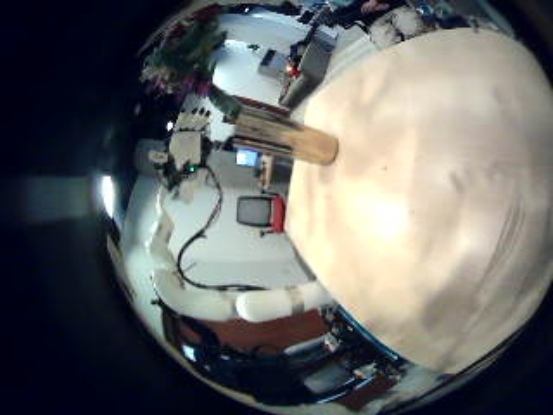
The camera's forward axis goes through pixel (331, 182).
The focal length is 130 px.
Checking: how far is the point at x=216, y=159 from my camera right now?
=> Depth: 169 centimeters.
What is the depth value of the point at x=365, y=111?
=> Somewhere near 31 centimeters.
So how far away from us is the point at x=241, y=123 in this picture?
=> Estimated at 23 centimeters.
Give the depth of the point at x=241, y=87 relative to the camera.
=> Roughly 253 centimeters.
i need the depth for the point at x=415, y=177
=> I'd estimate 20 centimeters.
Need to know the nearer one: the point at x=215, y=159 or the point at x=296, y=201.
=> The nearer one is the point at x=296, y=201.
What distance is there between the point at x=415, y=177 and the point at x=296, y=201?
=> That's roughly 52 centimeters.
